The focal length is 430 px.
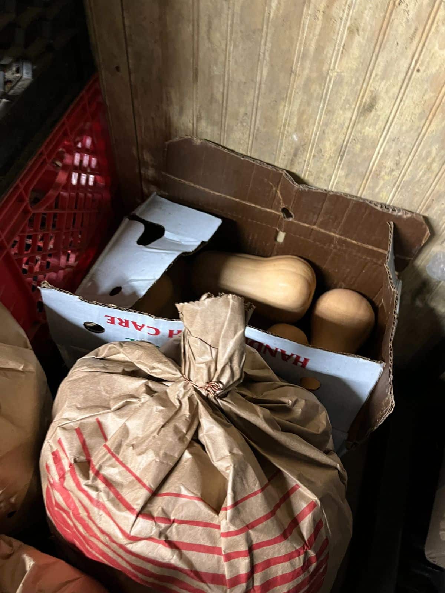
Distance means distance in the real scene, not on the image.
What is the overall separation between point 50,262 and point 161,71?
1.43ft

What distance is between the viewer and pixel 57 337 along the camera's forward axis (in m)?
0.90

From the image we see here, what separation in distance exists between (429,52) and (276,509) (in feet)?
2.28

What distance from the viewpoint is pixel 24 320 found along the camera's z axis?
0.86 meters

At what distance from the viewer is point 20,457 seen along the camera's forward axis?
65cm

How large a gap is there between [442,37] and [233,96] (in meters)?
0.36

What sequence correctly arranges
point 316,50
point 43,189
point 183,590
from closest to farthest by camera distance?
1. point 183,590
2. point 316,50
3. point 43,189

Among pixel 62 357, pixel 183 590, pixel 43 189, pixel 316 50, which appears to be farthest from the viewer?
pixel 62 357

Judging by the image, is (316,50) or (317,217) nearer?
(316,50)

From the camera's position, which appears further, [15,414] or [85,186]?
[85,186]

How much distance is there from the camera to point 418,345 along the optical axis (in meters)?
1.13

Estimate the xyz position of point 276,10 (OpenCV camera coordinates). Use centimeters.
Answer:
(8, -45, 66)

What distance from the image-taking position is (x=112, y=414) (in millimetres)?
627

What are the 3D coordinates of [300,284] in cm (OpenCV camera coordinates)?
(18, -3, 98)

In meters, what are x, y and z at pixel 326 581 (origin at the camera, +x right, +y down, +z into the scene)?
(0.17, 0.46, 0.69)

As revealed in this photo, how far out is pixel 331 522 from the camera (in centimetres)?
61

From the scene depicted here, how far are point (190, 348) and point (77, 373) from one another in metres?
0.22

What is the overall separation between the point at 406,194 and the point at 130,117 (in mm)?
606

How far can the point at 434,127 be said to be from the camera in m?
0.71

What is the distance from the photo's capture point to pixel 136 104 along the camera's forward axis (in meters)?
0.91

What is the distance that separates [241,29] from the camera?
0.71 m

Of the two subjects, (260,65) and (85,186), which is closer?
(260,65)

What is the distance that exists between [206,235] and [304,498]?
0.58m
